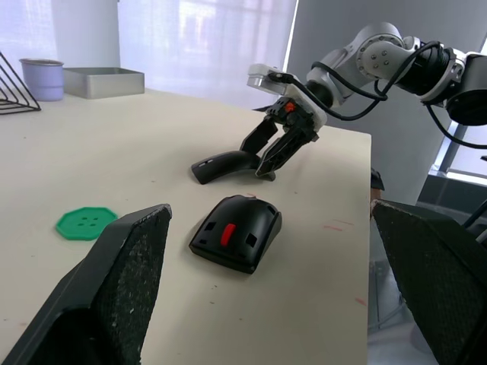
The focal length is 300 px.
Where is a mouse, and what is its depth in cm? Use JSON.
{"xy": [236, 235], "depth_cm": 24.0}
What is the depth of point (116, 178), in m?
0.357
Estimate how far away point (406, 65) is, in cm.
36.7
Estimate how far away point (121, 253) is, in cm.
6.5
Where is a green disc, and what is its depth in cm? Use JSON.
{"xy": [84, 223], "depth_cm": 25.8}
